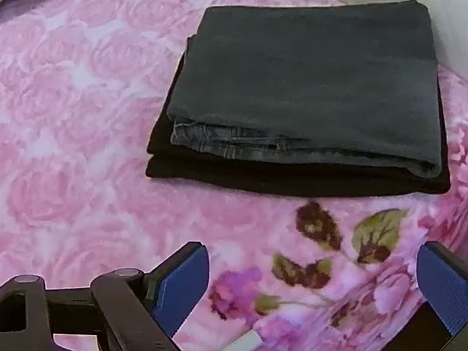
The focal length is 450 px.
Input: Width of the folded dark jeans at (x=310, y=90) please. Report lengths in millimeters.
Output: I'd estimate 319 millimeters.
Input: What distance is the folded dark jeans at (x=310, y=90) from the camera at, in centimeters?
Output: 51.4 centimeters from the camera.
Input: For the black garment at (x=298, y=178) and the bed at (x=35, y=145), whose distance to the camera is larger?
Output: The farther one is the bed.
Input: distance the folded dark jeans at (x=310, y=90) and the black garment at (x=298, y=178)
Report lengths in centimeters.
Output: Roughly 10.5 centimeters in a straight line.
